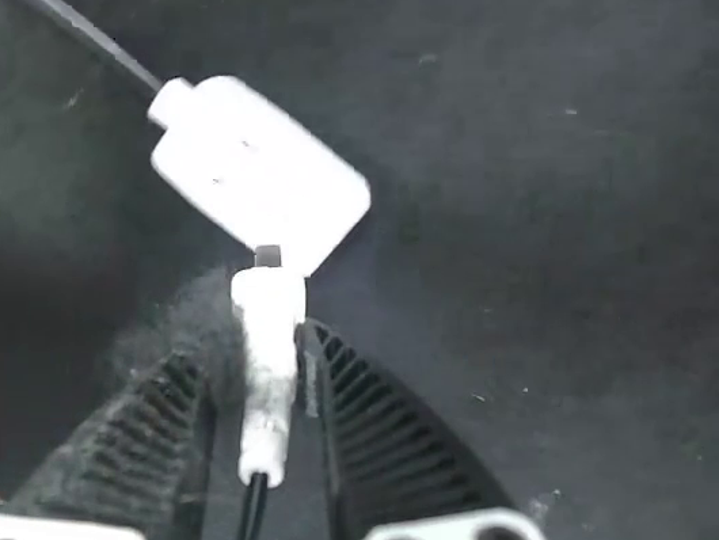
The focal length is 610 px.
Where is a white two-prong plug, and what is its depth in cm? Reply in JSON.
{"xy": [267, 308], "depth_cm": 12.3}
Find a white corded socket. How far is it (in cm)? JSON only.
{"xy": [259, 185], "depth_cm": 14.9}
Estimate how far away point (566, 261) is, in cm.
17.1
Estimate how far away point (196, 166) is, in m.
0.149
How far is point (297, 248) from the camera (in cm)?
15.2
